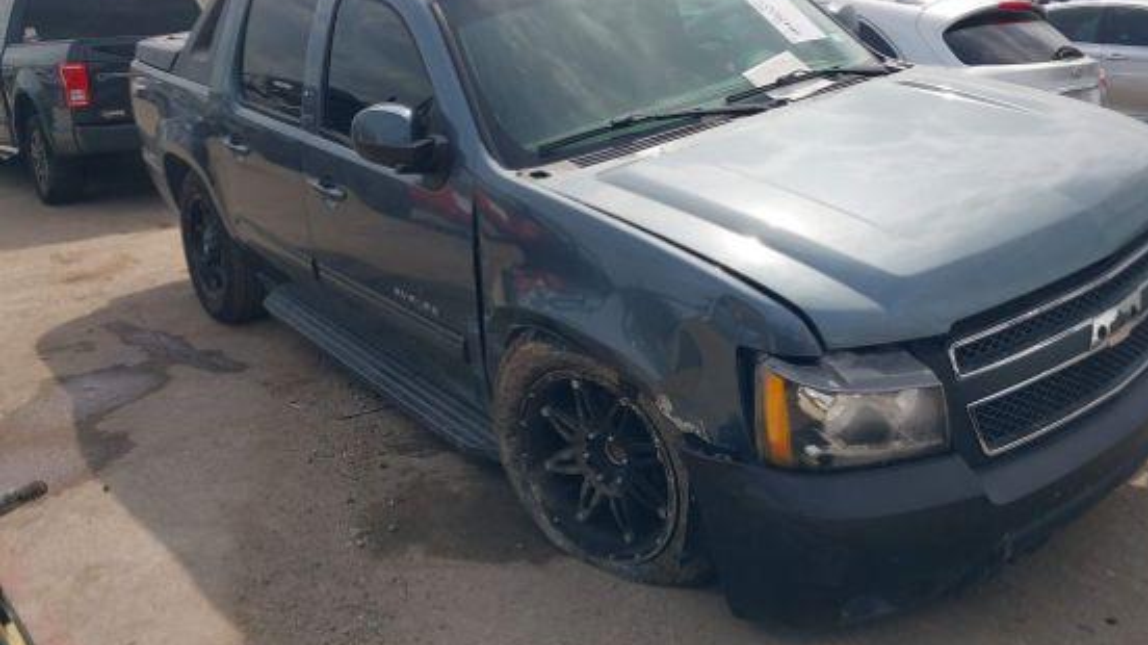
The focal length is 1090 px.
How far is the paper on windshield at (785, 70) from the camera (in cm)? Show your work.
Opposite edges: (743, 74), (831, 82)
Actual size ~ 30.8 cm
Size in the image = sqrt((831 - 743)**2 + (82 - 74)**2) = 88 px
Depth = focal length * actual size / size in the image = 1090 * 30.8 / 88 = 381.5 cm
